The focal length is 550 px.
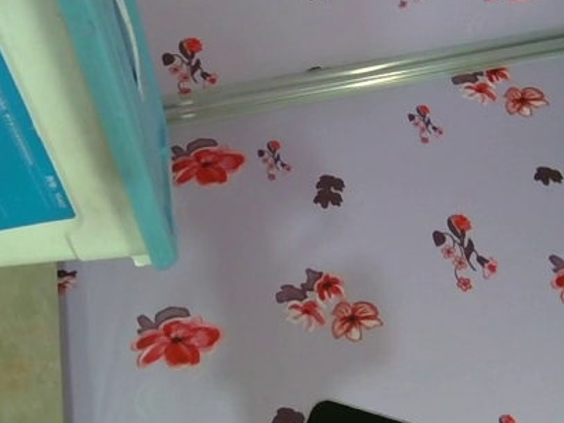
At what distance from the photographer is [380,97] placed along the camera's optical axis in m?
0.908

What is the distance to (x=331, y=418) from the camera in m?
0.183

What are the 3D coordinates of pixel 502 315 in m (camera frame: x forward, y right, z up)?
(0.745, 0.300, -0.142)

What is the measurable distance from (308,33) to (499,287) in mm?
454

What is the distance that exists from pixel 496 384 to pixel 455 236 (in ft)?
0.703

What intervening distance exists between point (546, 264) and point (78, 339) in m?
0.661

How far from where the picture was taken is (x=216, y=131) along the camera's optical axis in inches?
34.57

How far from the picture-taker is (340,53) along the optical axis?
87.5 cm

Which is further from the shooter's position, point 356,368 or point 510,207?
point 510,207

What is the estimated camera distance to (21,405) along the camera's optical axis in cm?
50.5

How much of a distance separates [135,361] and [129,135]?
442 mm

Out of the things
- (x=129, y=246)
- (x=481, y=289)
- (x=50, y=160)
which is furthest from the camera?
(x=481, y=289)

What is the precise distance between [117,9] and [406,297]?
0.528 meters

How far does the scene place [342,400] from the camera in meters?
0.687

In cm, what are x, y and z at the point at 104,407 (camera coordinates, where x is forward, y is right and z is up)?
(67.8, -23.1, -25.4)

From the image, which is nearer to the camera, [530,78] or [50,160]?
[50,160]

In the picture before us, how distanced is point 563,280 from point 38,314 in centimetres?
69.0

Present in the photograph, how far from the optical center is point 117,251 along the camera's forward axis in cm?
43.8

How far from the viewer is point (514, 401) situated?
2.269 feet

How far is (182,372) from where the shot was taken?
0.703 metres

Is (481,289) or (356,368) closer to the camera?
(356,368)

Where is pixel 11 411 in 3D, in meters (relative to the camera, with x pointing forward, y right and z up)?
(0.480, -0.252, -0.186)

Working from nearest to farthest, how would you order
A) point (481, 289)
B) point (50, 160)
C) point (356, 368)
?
point (50, 160), point (356, 368), point (481, 289)
